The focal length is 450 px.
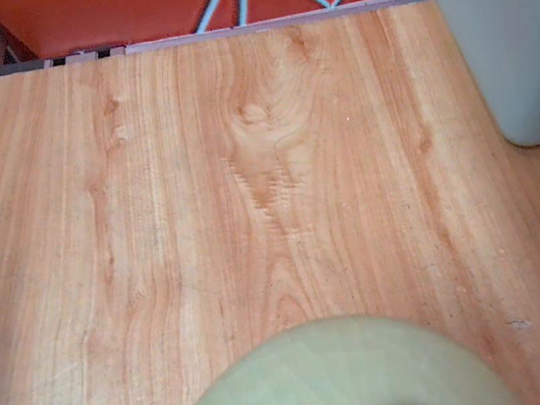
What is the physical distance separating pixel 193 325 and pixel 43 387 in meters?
0.066

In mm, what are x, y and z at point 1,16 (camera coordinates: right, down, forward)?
(-184, -118, 387)

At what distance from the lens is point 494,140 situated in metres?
0.241

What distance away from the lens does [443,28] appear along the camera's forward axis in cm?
29.6

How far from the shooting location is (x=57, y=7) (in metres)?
0.384

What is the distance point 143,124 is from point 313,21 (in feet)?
0.418

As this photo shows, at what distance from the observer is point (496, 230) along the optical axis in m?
0.210

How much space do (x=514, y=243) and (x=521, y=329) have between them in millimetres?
43

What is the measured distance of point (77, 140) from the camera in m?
0.289

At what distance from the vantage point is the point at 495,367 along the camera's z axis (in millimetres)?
174

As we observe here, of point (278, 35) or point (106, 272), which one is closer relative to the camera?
point (106, 272)

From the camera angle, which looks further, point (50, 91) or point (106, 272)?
point (50, 91)

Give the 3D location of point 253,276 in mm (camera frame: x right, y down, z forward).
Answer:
(-6, 34, 220)

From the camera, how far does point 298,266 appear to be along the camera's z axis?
0.219 metres

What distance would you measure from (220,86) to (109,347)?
0.511 feet

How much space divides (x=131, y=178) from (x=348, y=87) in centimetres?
13.3

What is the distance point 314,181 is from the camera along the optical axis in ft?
0.806

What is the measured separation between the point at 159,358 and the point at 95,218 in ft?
0.278

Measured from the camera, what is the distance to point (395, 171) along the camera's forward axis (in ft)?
0.786

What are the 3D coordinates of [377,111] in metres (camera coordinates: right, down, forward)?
(0.065, -0.049, 0.266)

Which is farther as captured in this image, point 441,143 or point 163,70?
point 163,70
